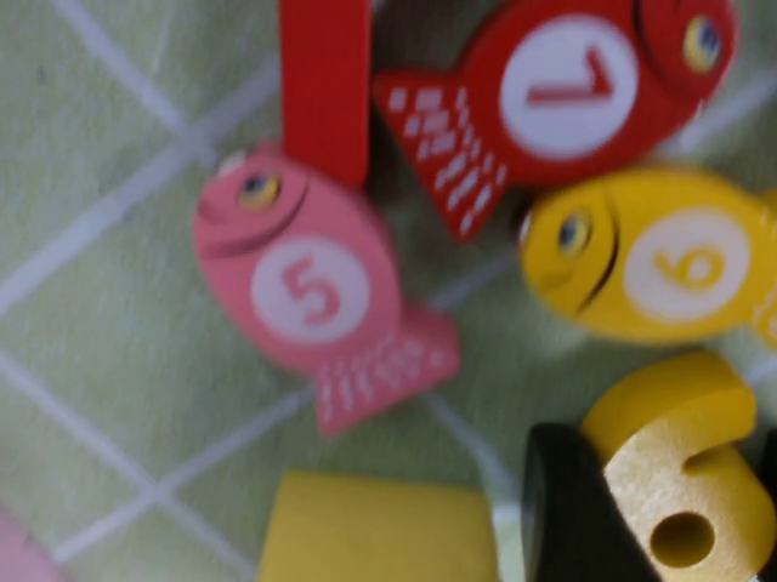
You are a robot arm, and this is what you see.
**I'm curious how wide the pink fish seen at (295,251) is. Measure in millimeters.**
23 mm

**How long is the pink fish seen at (295,251)? Measure in millimeters.**
39 mm

